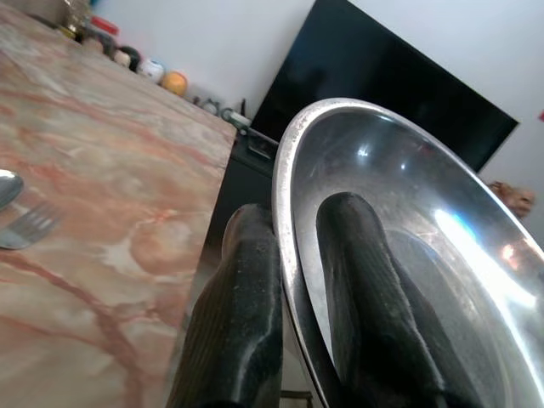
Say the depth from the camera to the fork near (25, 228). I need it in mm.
approximately 265 mm
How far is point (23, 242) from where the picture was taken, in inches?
approximately 9.9 in
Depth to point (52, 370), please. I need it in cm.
approximately 19.2 cm
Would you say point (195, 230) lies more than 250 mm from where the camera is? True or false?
true
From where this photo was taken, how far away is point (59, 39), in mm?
approximately 852 mm
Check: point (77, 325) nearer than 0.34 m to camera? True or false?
true
